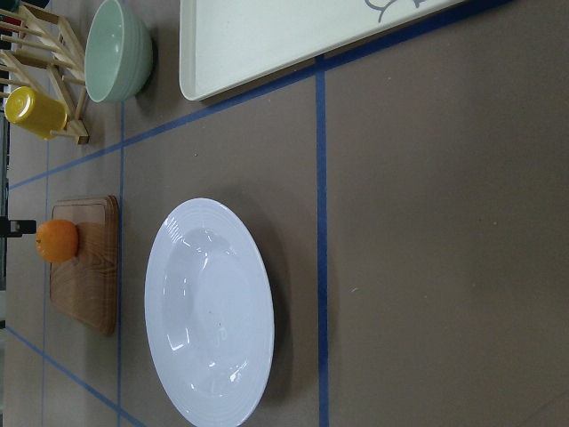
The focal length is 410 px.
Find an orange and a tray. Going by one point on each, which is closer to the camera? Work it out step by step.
Orange: pixel (56, 236), depth ≈ 68.4 cm
Tray: pixel (236, 42), depth ≈ 42.3 cm
Depths: 42.3 < 68.4
Closer: tray
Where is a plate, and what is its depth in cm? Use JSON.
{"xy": [208, 302], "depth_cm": 43.7}
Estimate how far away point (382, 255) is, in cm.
29.7
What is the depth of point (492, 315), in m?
0.24
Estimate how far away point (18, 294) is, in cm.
106.6
